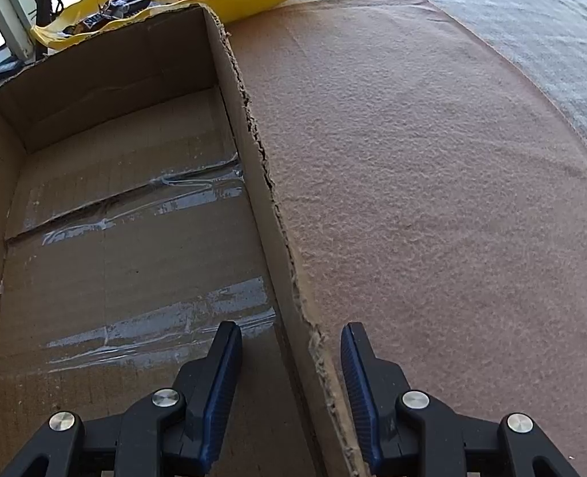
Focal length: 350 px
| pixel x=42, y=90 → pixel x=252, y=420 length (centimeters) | 22.6 |
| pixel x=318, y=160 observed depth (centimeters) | 17.4 |
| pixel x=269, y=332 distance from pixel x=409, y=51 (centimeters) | 22.1 |
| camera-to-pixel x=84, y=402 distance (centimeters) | 11.5 |
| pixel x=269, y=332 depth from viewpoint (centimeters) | 12.9 |
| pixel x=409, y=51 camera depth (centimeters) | 22.6 |
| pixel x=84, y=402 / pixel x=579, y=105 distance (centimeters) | 36.9 |
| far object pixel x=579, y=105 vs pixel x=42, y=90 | pixel x=579, y=105 |
